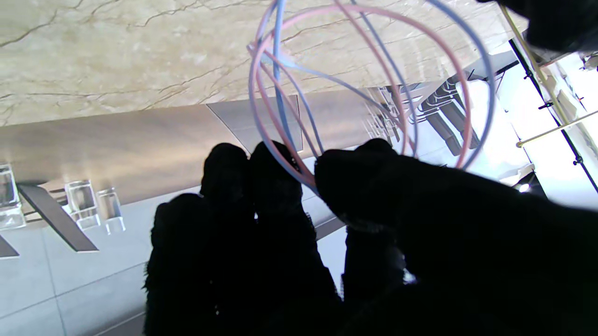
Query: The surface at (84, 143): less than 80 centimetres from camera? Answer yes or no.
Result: Yes
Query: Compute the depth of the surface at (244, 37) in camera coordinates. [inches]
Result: 13 inches
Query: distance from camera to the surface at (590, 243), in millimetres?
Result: 41 millimetres
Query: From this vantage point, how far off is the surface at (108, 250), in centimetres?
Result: 34 centimetres
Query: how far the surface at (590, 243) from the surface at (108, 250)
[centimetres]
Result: 44 centimetres
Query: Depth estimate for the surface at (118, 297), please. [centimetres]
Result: 33 centimetres
